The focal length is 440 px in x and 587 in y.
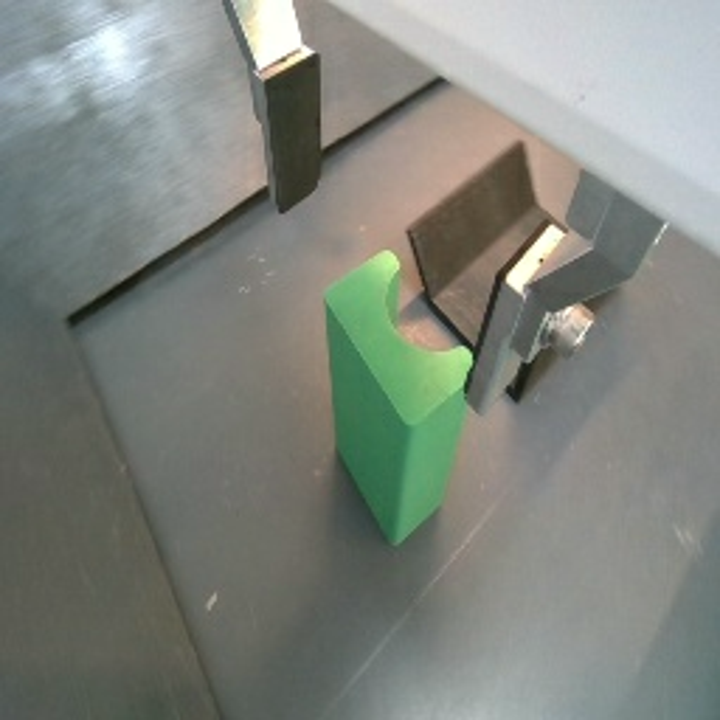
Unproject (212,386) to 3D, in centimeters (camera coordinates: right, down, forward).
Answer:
(-9.0, 1.1, 28.4)

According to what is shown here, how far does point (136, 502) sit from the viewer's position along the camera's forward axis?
0.789 feet

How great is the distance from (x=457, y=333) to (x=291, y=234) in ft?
0.463

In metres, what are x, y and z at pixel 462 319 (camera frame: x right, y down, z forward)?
(0.075, -0.022, 0.297)

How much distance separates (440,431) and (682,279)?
26.2 cm

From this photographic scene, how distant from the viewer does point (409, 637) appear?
0.716 feet

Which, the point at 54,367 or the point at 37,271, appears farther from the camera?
the point at 37,271

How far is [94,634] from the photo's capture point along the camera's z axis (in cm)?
18.3

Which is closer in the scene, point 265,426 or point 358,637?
point 358,637

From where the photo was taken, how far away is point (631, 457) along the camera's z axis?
10.22 inches

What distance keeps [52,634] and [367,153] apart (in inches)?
13.25

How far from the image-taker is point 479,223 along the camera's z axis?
32.0cm

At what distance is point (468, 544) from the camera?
0.782ft

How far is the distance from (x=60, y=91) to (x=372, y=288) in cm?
25.8

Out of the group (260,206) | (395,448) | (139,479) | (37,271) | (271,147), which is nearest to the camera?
(271,147)

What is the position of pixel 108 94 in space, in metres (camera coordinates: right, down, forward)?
(-0.170, -0.141, 0.305)

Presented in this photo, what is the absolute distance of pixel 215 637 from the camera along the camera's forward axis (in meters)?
0.219

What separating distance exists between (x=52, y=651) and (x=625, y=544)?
0.900 feet

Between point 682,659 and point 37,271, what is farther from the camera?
point 37,271

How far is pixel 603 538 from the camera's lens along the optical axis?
0.783ft

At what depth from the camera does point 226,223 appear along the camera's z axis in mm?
349

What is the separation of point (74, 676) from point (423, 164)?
0.351 metres

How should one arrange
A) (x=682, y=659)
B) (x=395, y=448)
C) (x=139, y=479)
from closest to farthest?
1. (x=395, y=448)
2. (x=682, y=659)
3. (x=139, y=479)
